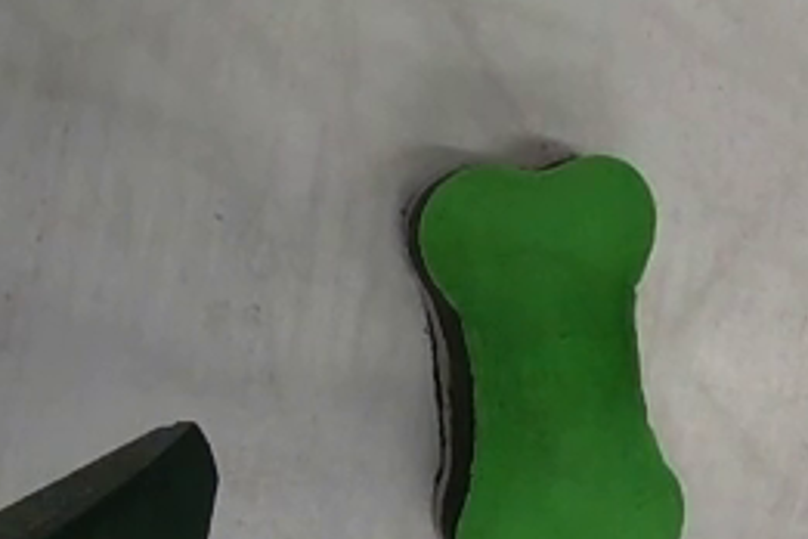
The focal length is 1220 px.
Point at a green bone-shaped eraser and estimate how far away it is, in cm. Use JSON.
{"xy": [549, 379], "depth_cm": 19.8}
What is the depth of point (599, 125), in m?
0.215
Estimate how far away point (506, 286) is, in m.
0.194
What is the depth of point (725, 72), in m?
0.221
